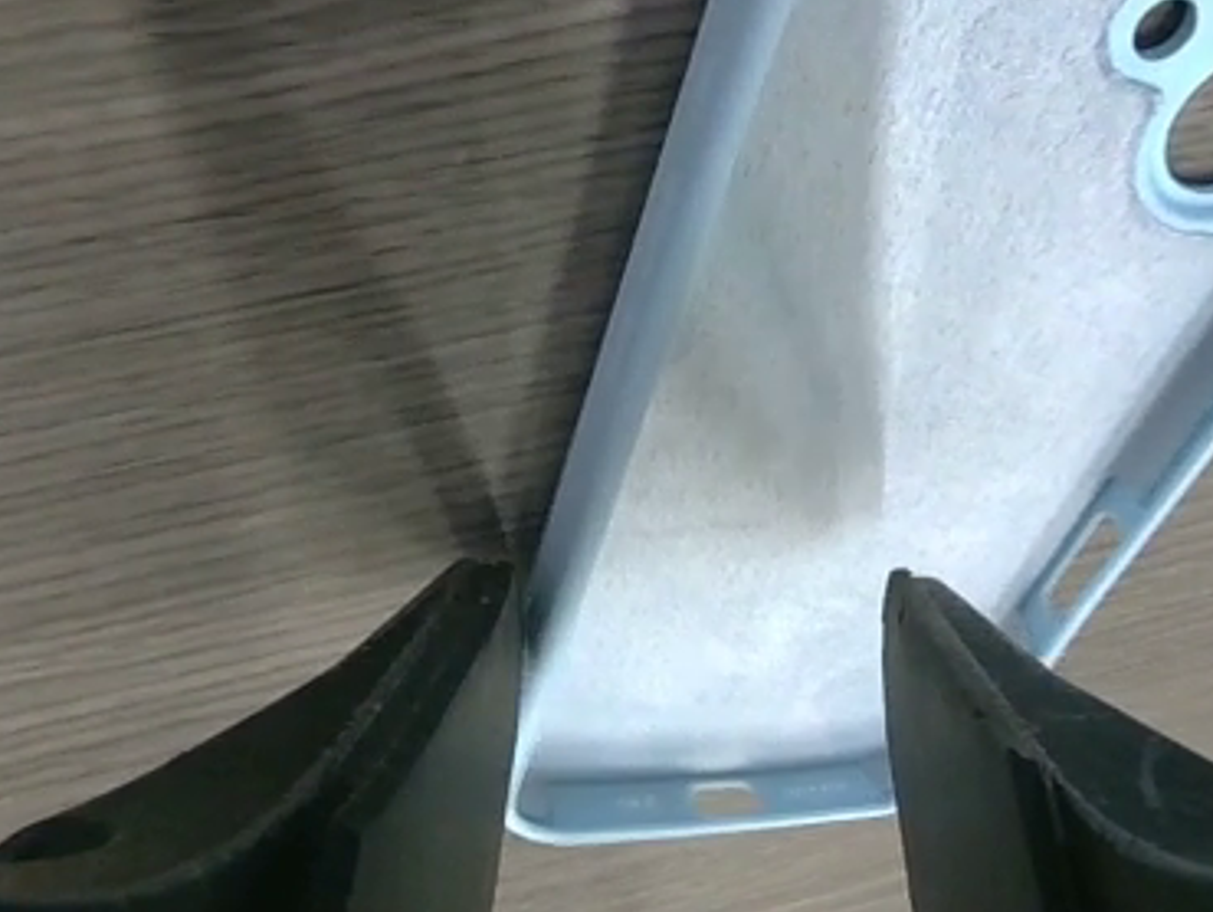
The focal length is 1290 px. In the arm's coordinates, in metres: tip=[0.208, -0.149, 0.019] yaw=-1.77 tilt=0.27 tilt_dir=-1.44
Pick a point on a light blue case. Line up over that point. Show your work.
Light blue case: pixel (932, 326)
Spot straight below the gripper: (683, 542)
Gap right in the image ≈ 0.028 m
Gap up in the image ≈ 0.029 m
Image right, in the arm's axes = (cos(yaw), sin(yaw)) = (cos(-1.77), sin(-1.77)) = (-0.198, -0.980)
Image up, in the arm's axes = (-sin(yaw), cos(yaw)) = (0.980, -0.198)
Move = gap right × image right + gap up × image up = 0.028 × (-0.198, -0.980) + 0.029 × (0.980, -0.198) = (0.023, -0.033) m
New position = tip + move = (0.208, -0.149) + (0.023, -0.033) = (0.231, -0.182) m
Distance to move = √(0.023² + (-0.033)²) = 0.040 m
Lined up to begin with (within 0.02 m)? 0.040 ≥ 0.02, so no
